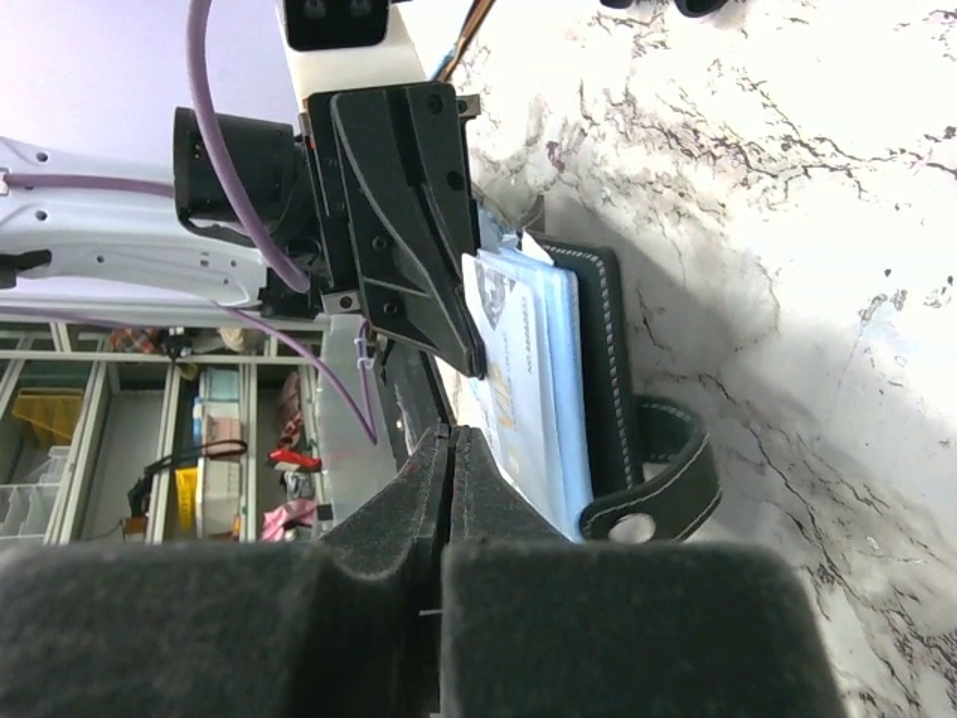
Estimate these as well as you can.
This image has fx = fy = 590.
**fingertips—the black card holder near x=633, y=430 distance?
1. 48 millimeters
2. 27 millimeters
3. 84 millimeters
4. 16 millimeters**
1.

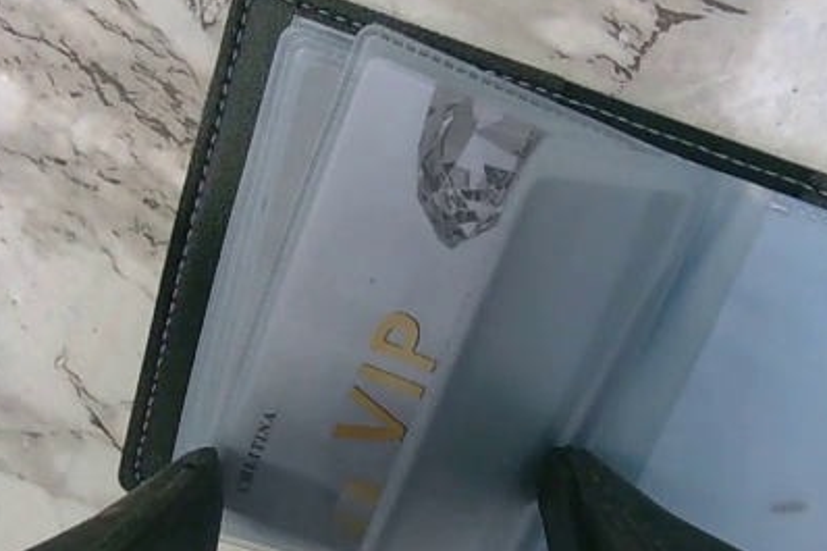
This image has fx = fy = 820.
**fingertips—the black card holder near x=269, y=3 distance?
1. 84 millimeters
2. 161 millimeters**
1.

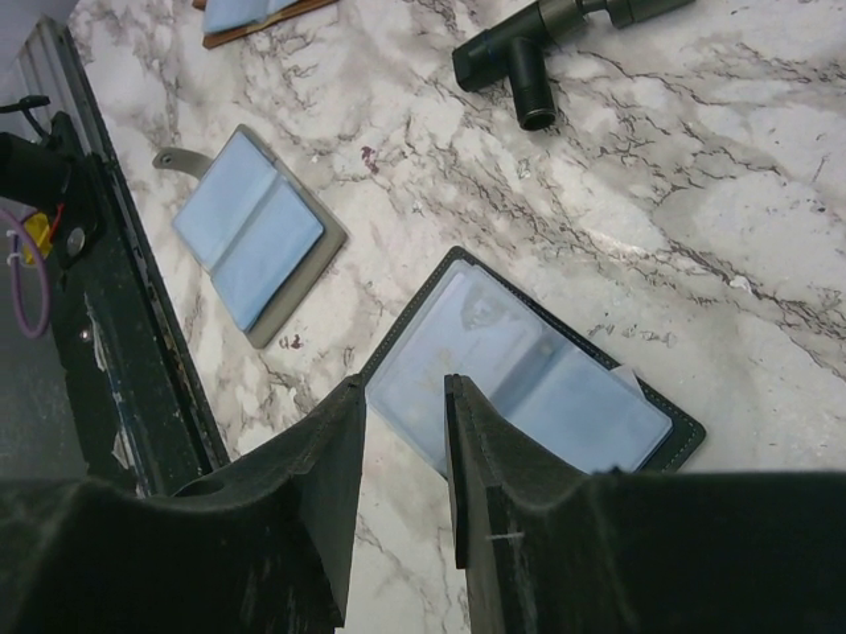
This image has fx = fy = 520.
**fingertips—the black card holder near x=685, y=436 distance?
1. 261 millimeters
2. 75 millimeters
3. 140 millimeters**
3.

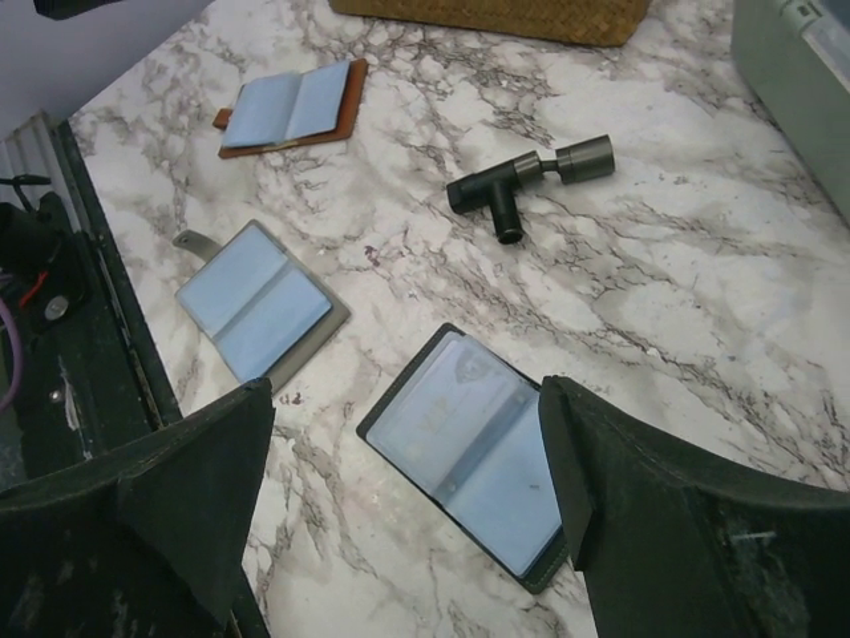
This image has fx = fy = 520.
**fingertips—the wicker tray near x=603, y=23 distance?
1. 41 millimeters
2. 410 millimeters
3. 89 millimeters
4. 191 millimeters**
2.

